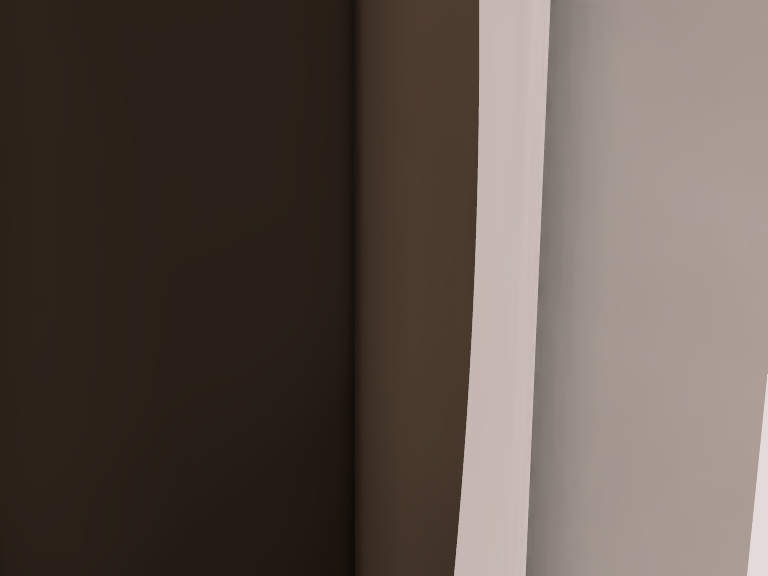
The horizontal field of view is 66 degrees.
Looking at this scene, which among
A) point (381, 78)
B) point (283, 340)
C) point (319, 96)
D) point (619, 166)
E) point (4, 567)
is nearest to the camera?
point (4, 567)

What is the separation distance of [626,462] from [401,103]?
10.46 inches

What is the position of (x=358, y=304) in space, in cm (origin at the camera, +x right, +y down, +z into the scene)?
(-1.7, 1.1, 40.1)

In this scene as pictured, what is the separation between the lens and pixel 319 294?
1.106 feet

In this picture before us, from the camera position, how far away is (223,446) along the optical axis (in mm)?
240

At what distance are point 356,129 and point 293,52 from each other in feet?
0.327

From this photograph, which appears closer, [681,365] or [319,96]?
[319,96]

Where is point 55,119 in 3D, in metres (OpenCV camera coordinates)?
(-0.084, -0.043, 0.152)

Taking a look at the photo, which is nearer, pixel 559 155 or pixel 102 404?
pixel 102 404

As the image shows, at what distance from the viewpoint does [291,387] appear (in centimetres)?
30.4

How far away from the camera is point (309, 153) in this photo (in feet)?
1.031

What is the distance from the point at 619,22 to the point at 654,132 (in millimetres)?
65

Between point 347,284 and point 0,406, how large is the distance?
256 mm

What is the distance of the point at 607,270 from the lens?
1.168 ft

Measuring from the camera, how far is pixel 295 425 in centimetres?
31.2

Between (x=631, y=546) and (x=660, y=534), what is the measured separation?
19mm

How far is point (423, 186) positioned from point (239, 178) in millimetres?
160

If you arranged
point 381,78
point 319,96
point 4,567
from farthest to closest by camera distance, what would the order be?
1. point 381,78
2. point 319,96
3. point 4,567

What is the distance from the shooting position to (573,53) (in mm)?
345

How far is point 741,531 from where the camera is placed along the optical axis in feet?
1.169

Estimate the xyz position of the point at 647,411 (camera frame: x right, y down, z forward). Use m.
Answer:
(0.161, 0.075, 0.361)

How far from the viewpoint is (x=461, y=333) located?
38.5cm

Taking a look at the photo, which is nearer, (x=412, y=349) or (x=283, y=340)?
(x=283, y=340)
